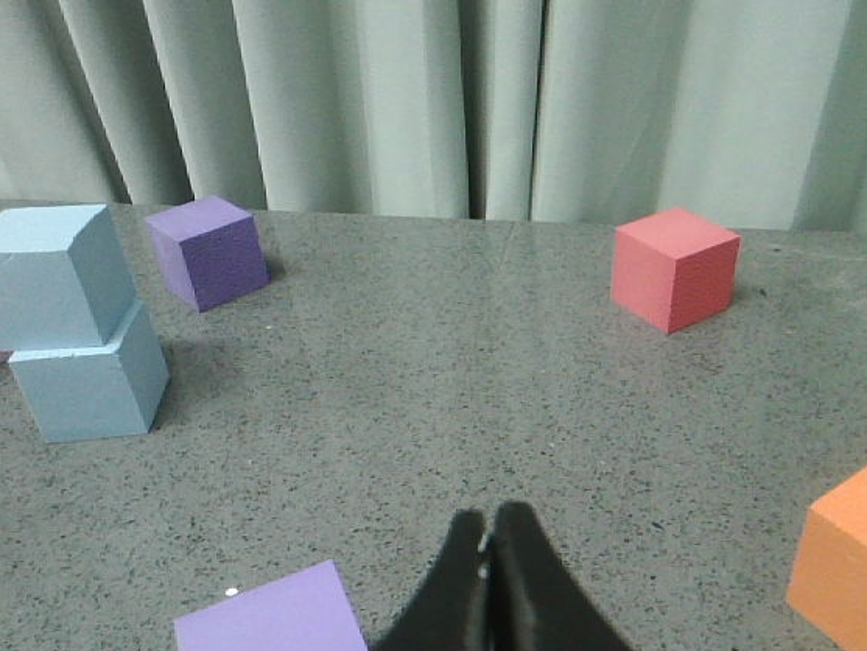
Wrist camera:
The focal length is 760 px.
Question: A vertical partition drawn in the image halfway between the pale blue block @ (84, 393) and the red cube @ (676, 257) splits the picture in two. Which part holds the red cube @ (676, 257): left or right?
Answer: right

Question: The pale blue block @ (84, 393) lands on which side, left or right, if the image is flipped top-to-bottom?
Answer: left

